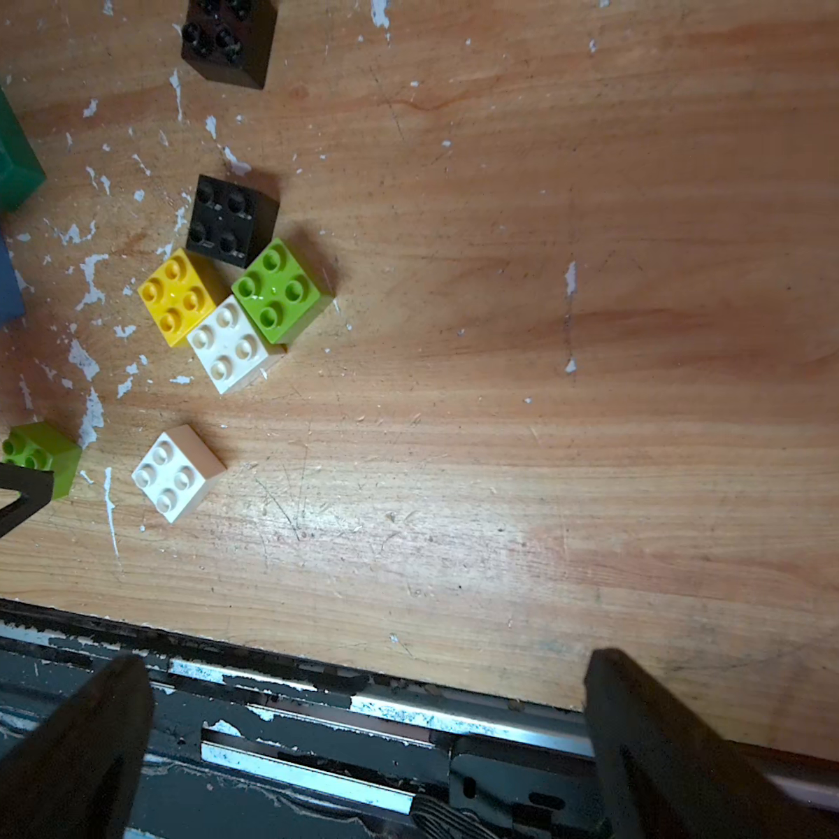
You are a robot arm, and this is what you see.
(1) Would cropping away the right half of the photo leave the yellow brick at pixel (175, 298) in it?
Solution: Yes
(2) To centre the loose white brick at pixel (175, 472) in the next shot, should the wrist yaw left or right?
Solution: Left
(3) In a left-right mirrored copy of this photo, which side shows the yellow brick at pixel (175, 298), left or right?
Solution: Right
